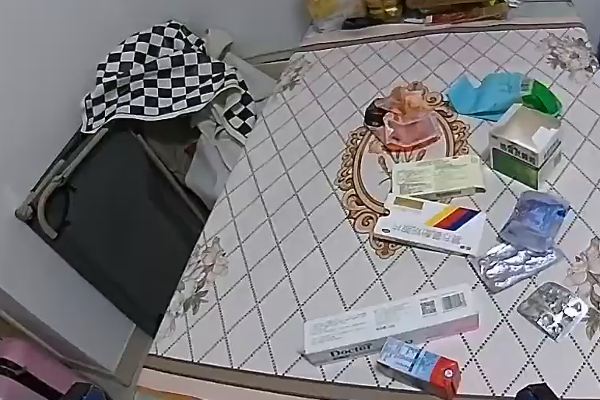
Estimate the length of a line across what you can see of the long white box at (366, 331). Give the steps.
Physical size ≈ 21.2 cm
Edges: (304, 346), (477, 305)
Size in pixels = √((477 - 304)² + (346 - 305)²) = 178 px
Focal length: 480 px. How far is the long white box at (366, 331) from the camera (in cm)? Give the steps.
Distance from the camera = focal length × physical size / size in pixels = 480 × 21.2 / 178 = 57.2 cm
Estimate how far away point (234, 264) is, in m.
0.739
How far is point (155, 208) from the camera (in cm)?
144.8
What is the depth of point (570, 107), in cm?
70.2
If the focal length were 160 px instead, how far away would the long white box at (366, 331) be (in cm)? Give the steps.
Distance from the camera = focal length × physical size / size in pixels = 160 × 21.2 / 178 = 19.1 cm
